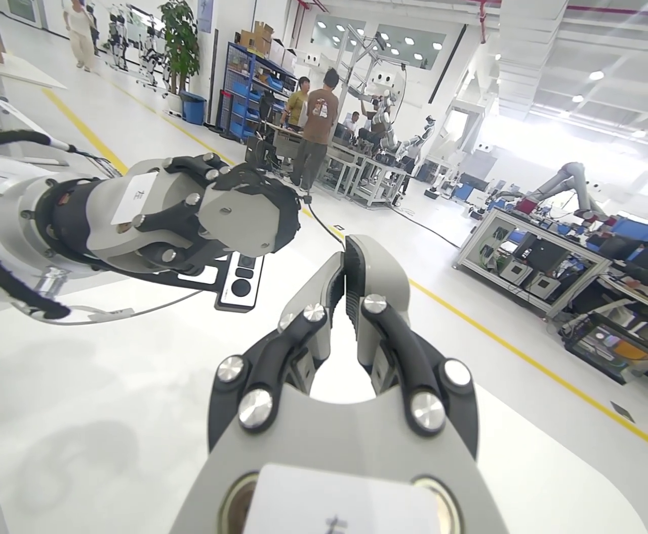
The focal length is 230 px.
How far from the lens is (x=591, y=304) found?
241.3cm

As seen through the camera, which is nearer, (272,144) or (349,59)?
(272,144)

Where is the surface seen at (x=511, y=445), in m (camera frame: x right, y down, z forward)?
(0.341, 0.397, 0.458)

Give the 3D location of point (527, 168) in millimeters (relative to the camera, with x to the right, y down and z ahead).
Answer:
(4360, -1923, 5336)

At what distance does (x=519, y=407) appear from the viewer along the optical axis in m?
1.461

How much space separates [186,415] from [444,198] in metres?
7.152

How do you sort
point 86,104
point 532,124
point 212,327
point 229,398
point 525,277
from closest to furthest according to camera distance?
1. point 229,398
2. point 212,327
3. point 525,277
4. point 86,104
5. point 532,124

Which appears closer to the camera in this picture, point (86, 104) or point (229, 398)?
point (229, 398)

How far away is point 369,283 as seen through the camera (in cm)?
9.4

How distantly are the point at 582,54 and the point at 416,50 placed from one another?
3.184 metres

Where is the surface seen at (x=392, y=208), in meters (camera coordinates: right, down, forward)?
(1.049, -0.893, 4.830)

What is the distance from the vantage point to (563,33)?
12.626 feet

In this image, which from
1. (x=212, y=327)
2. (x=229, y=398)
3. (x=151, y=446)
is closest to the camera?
(x=229, y=398)

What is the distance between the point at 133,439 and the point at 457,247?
4.405m

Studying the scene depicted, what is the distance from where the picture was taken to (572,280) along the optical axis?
2572mm

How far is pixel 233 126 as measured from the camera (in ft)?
14.999

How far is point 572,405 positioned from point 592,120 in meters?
6.109

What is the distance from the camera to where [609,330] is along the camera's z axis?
2.124 meters

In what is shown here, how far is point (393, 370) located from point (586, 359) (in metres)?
3.338

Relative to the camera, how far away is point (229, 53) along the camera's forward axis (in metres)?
4.155

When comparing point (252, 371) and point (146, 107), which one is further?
point (146, 107)

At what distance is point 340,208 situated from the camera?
3666 millimetres
